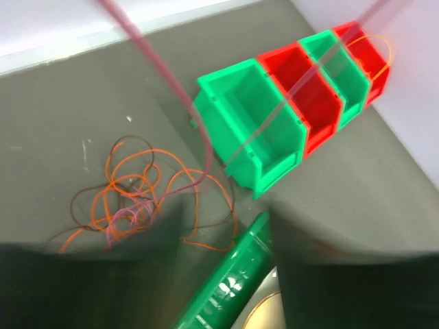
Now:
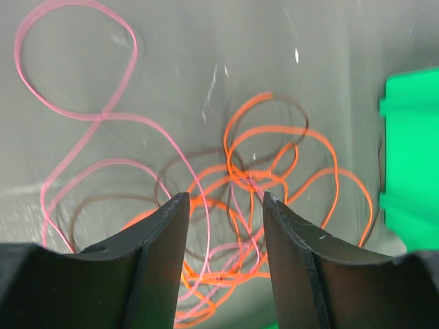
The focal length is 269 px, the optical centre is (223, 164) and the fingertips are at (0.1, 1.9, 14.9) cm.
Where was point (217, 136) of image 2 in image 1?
[101, 176]
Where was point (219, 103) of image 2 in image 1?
[94, 158]
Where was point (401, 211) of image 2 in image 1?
[238, 167]
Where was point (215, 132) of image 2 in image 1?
[98, 174]
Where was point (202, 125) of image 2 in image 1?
[87, 173]
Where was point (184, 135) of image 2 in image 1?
[78, 181]
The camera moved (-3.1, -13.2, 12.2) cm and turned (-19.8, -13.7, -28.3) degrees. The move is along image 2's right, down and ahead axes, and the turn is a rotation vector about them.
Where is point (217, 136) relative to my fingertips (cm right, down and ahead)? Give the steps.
Match in image 1: (101, 176)
Lens distortion: small
Corrected for the turn = (101, 176) rotated by (19.8, 13.7, 28.3) degrees = (196, 41)
Disparity in y = 41 - 136 = -95 px
Pixels from centre = 41 - 164 = -123 px
Depth = (focal length * move down - pixels from centre * move ahead) / disparity = (269 * (-13.2) - (-123) * 12.2) / (-95) = (-3550.8 - (-1500.6)) / (-95) = -2050.2 / (-95) = 21.6 cm
Right of the camera = (x - centre x) * depth / focal length = (217 - 223) * 21.6 / 269 = -0.5 cm
Down from the camera = (y - centre y) * depth / focal length = (136 - 164) * 21.6 / 269 = -2.2 cm
From the fingertips = (right, down, depth) - fingertips = (-0.5, -2.2, 21.6) - (0.1, 1.9, 14.9) = (-0.6, -4.1, 6.7) cm
Is that point where the fingertips would close? no
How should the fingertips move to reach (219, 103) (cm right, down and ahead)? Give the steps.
Match in image 1: (94, 158)
Lens distortion: small
Corrected for the turn = (94, 158) rotated by (19.8, 13.7, 28.3) degrees = (197, 20)
Disparity in y = 20 - 103 = -83 px
Pixels from centre = 20 - 164 = -144 px
Depth = (focal length * move down - pixels from centre * move ahead) / disparity = (269 * (-13.2) - (-144) * 12.2) / (-83) = (-3550.8 - (-1756.8)) / (-83) = -1794 / (-83) = 21.6 cm
Right of the camera = (x - centre x) * depth / focal length = (219 - 223) * 21.6 / 269 = -0.3 cm
Down from the camera = (y - centre y) * depth / focal length = (103 - 164) * 21.6 / 269 = -4.9 cm
From the fingertips = (right, down, depth) - fingertips = (-0.3, -4.9, 21.6) - (0.1, 1.9, 14.9) = (-0.4, -6.8, 6.7) cm
Is that point where the fingertips would close? no
